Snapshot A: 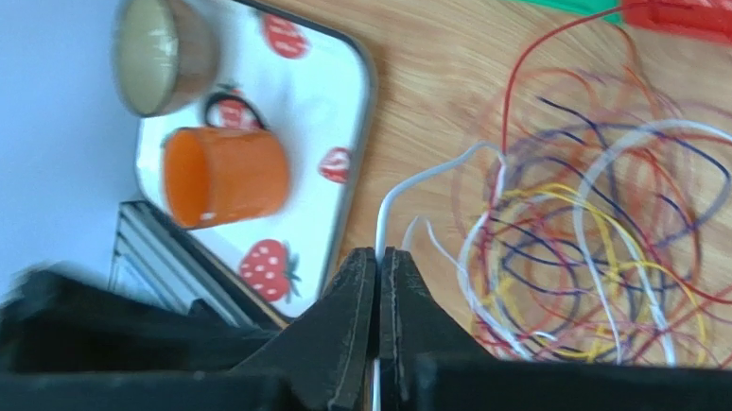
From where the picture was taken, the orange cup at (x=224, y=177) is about fifty-one centimetres away.
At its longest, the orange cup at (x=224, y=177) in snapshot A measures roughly twelve centimetres.
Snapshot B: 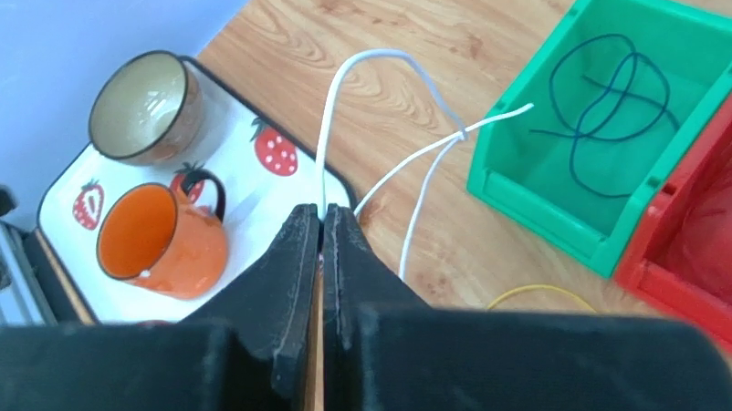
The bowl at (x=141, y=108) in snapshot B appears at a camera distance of sixty-six centimetres.
